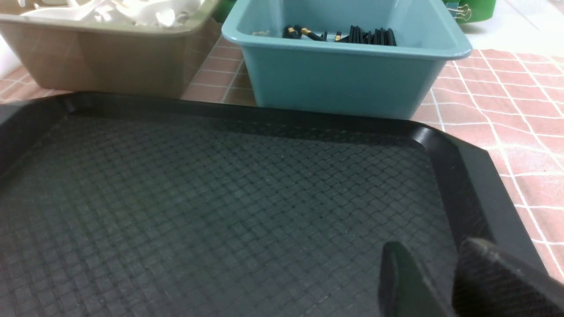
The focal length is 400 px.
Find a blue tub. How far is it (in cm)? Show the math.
Position in the image: (361, 79)
Edge pixels: (244, 59), (456, 59)
Span in pixels = 456 - 244 = 212 px
Actual span ≈ 19.6 cm
Depth = focal length × actual span / span in pixels = 400 × 19.6 / 212 = 37.0 cm
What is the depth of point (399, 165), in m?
0.359
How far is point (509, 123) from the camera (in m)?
0.453
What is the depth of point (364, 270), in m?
0.272
